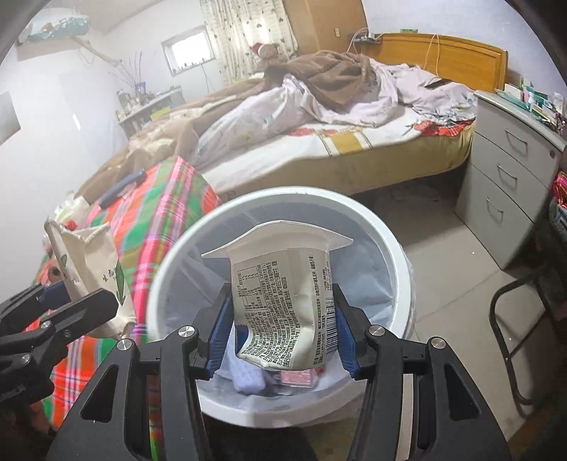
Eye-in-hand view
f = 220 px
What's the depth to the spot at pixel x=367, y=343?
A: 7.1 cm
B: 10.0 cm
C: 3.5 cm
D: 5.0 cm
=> A
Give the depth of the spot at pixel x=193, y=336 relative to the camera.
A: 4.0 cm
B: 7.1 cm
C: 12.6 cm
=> B
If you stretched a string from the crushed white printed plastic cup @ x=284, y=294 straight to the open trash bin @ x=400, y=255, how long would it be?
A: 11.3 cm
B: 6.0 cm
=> A
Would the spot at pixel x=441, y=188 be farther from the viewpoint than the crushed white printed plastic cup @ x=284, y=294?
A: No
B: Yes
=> B
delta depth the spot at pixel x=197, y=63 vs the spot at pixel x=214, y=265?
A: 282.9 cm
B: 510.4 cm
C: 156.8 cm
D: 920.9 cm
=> C
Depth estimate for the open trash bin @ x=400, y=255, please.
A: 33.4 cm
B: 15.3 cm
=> B
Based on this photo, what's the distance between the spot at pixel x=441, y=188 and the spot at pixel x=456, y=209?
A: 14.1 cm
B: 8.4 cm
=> A
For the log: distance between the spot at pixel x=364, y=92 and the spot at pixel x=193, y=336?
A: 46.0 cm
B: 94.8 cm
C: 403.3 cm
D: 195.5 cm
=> B
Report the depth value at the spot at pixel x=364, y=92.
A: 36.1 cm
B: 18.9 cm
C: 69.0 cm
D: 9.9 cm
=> C
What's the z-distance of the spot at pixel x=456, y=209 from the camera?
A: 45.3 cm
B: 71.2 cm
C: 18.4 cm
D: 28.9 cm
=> B
